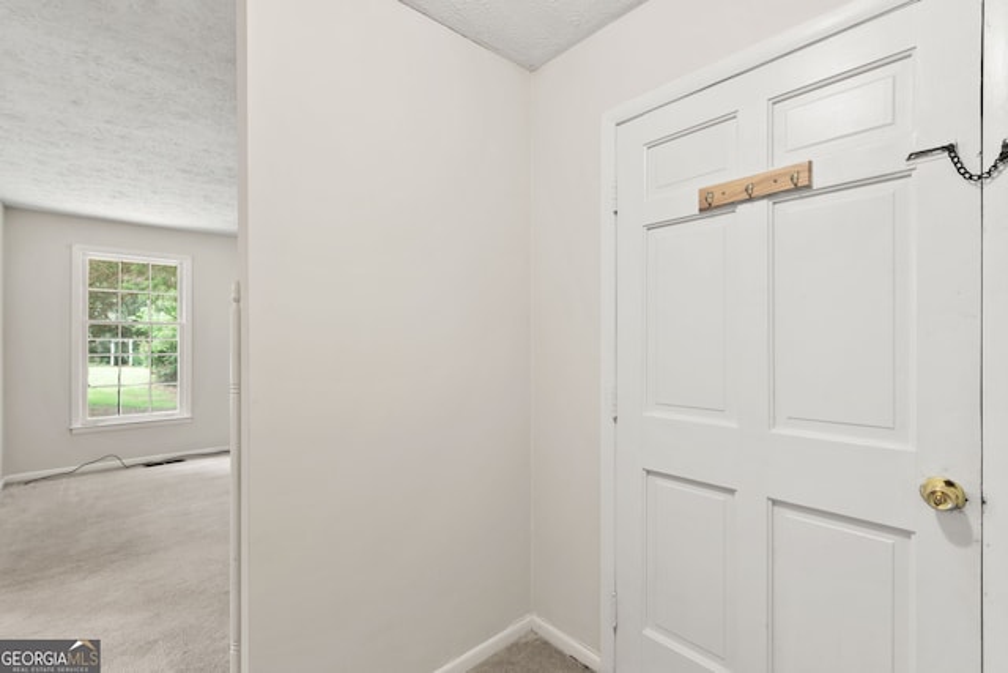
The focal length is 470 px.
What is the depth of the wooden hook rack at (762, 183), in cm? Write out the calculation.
Opposite edges: (698, 200), (812, 173)
Actual size: about 35.1 cm
Apparent size = sqrt((812 - 698)^2 + (200 - 173)^2) = 117 px
Depth = focal length * actual size / apparent size = 470 * 35.1 / 117 = 141.0 cm
